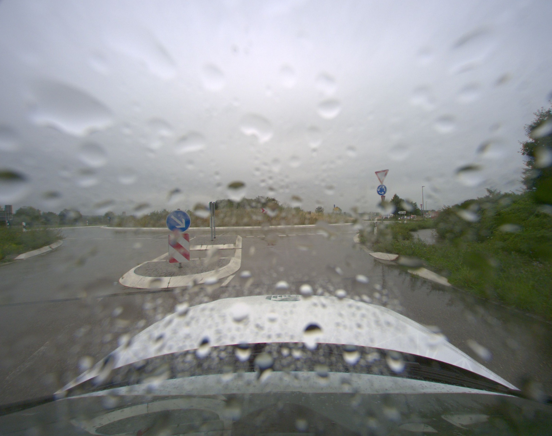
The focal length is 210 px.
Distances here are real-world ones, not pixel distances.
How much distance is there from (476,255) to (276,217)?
21.0 metres

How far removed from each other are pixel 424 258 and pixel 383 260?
1.28m

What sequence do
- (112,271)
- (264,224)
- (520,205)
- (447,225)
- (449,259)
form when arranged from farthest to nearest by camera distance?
(264,224) > (447,225) > (520,205) > (112,271) > (449,259)

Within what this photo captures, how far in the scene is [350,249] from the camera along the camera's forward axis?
352 inches

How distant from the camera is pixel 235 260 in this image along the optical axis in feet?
21.5

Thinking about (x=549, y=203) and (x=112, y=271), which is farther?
(x=549, y=203)

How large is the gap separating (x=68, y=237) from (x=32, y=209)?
54.8 metres

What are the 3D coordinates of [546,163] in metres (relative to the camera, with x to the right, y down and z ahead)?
(9.80, -1.94, 7.58)

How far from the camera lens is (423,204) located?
40.6 meters

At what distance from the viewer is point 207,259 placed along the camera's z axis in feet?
18.4

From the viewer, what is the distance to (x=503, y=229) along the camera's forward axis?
8.37 metres

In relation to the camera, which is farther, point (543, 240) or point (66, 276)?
point (543, 240)

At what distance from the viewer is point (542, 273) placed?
3.45 meters

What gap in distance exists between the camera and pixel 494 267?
4447 millimetres

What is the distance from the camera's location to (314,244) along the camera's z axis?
10268 mm

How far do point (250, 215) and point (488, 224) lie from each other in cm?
2031

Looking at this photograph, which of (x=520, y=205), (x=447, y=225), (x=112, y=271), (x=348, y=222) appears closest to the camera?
(x=112, y=271)

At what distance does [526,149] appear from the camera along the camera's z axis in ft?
27.6

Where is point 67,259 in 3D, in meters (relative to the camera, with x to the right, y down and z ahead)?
(-8.07, 1.59, 7.86)

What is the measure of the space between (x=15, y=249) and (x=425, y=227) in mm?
26456

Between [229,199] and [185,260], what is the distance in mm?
37932

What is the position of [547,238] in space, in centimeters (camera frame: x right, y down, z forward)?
(827, 66, 638)

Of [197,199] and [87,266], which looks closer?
[197,199]
